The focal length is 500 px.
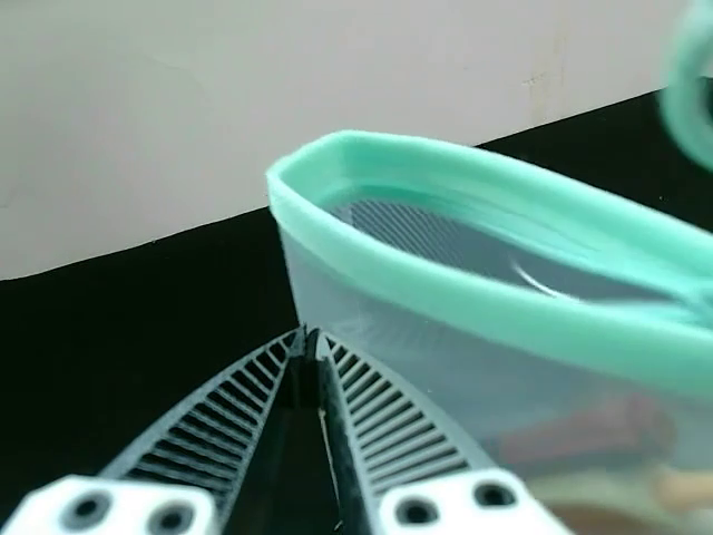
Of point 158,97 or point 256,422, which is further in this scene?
point 158,97

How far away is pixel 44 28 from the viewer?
1.002 feet

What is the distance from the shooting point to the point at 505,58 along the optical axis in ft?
1.543

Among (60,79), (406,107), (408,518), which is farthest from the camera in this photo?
(406,107)

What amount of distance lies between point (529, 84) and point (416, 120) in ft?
0.417

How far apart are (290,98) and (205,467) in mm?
360

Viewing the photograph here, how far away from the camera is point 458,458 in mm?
87

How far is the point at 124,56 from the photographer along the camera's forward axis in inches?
13.16

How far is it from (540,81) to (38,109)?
1.426 feet

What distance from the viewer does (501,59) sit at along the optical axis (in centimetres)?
47.0

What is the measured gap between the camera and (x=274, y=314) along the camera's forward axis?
389 mm

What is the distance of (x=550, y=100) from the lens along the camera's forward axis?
0.516 meters

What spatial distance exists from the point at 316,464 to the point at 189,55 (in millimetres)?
284

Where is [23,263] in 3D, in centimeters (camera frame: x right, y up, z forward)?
(-25.6, 0.8, 39.2)

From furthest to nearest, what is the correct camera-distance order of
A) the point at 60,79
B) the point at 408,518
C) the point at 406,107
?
the point at 406,107
the point at 60,79
the point at 408,518

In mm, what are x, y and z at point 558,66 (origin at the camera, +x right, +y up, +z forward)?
(200, 203, 494)

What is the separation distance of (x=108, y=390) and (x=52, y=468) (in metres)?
0.058

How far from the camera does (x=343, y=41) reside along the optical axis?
39.6 cm

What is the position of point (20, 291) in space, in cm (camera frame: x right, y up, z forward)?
(-27.6, -1.5, 41.8)

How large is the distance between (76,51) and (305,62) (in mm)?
158

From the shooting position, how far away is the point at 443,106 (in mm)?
472

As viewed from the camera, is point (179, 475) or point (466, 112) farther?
point (466, 112)

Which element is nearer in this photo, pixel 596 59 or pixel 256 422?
pixel 256 422
